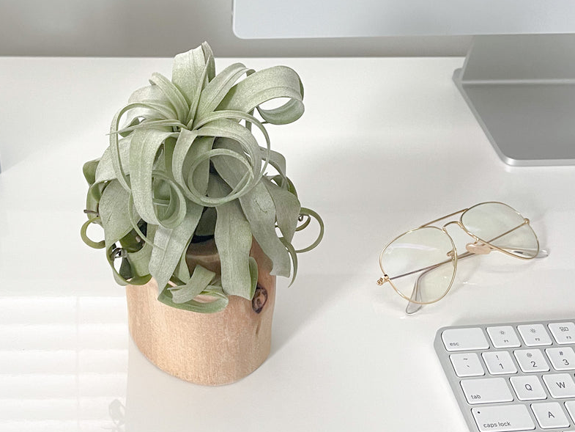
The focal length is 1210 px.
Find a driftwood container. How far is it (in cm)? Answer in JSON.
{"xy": [205, 333], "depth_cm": 70.1}
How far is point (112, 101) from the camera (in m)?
0.953
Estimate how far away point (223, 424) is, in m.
0.708
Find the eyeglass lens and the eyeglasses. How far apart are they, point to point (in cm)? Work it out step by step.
Eyeglass lens: at (420, 264), depth ≈ 80.2 cm
Eyeglasses: at (440, 255), depth ≈ 80.5 cm
Offset in the image plane ≈ 1.5 cm
Depth offset = 80.5 - 80.2 = 0.3 cm
Total distance = sqrt(offset in the image plane^2 + depth offset^2) = sqrt(1.5^2 + 0.3^2) = 1.5 cm
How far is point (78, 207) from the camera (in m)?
0.845
